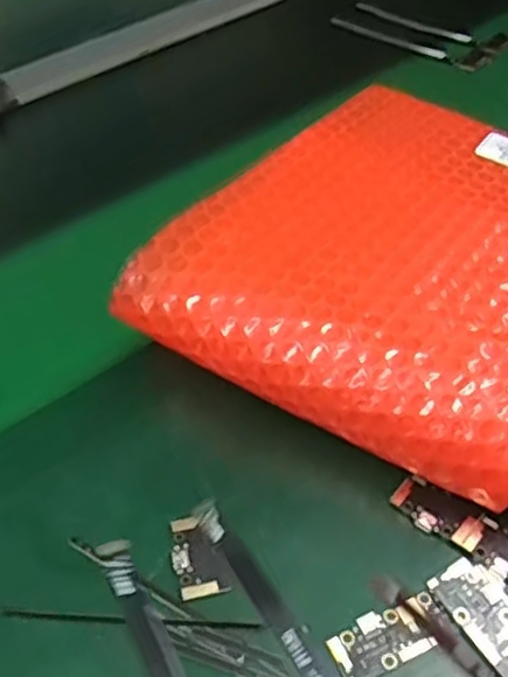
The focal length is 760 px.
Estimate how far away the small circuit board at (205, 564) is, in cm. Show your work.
Edge pixels: (184, 516), (209, 597)
True size ≈ 3.6 cm
Apparent size = √((209 - 184)² + (597 - 516)²) = 85 px
Depth = focal length × true size / apparent size = 760 × 3.6 / 85 = 32.2 cm
